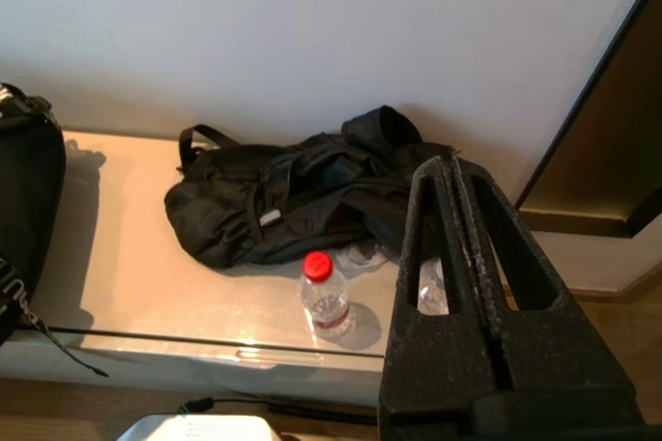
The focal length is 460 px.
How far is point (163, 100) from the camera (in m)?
0.800
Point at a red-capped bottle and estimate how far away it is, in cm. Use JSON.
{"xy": [323, 281], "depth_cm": 52.1}
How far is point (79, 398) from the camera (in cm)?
138.5
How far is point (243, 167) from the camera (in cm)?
77.9
